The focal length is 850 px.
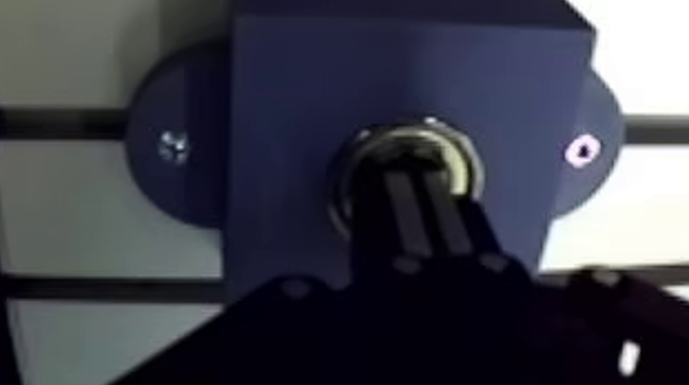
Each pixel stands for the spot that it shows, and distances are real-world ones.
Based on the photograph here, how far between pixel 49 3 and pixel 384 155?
0.079 m

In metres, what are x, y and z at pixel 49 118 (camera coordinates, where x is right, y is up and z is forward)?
(-0.071, 0.017, 0.196)

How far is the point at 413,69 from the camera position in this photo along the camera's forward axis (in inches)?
6.65

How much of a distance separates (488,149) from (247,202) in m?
0.053

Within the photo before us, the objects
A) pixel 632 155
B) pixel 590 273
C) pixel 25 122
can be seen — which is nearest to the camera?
pixel 590 273

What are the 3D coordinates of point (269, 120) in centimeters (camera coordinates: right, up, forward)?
(-1.5, 1.4, 16.9)

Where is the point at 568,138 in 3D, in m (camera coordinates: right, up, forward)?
(0.049, 0.011, 0.183)

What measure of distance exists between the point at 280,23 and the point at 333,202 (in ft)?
0.134

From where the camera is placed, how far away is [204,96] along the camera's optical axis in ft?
0.596

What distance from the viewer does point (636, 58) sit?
203mm

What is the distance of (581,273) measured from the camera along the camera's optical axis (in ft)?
0.457

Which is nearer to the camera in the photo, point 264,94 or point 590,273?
point 590,273

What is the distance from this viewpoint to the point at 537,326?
0.387 ft

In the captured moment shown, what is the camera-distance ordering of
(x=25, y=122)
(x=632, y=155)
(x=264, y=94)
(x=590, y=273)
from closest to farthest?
(x=590, y=273) < (x=264, y=94) < (x=25, y=122) < (x=632, y=155)

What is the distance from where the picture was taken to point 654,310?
5.02 inches

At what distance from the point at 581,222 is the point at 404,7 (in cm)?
9.2

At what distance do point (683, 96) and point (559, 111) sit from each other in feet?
0.177

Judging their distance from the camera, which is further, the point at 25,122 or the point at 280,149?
the point at 25,122

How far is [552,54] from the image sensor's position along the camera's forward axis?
172 mm

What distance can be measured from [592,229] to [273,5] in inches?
4.60

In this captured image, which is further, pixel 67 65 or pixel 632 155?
pixel 632 155

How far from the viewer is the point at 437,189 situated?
168 mm

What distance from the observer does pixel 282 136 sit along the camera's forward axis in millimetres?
171
